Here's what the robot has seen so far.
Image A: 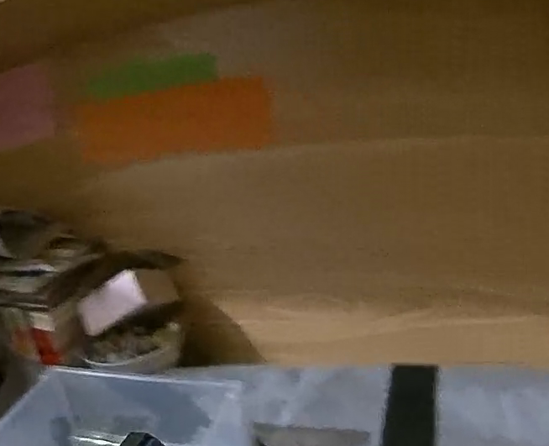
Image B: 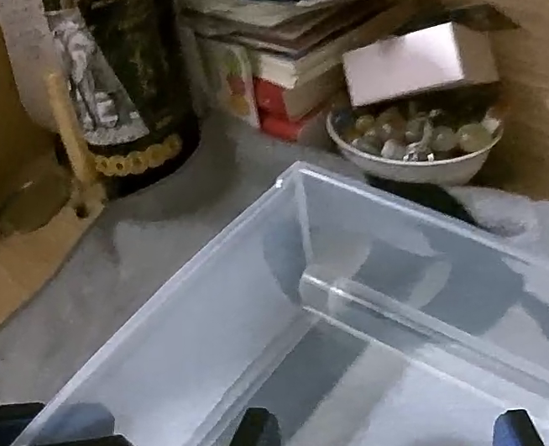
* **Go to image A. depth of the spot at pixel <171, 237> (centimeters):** 51
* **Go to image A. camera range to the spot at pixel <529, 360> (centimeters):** 42
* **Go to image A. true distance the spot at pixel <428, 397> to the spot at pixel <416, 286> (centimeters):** 10
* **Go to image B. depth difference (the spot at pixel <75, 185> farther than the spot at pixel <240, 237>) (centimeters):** 20
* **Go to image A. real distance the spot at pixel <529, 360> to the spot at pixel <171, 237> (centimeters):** 36
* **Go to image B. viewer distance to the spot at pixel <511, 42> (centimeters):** 29
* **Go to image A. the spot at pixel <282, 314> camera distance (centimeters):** 49
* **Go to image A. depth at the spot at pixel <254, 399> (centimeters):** 41
